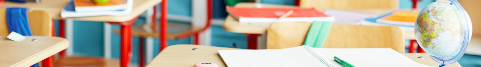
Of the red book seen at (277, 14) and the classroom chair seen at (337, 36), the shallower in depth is the classroom chair.
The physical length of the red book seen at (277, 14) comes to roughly 0.31 m.
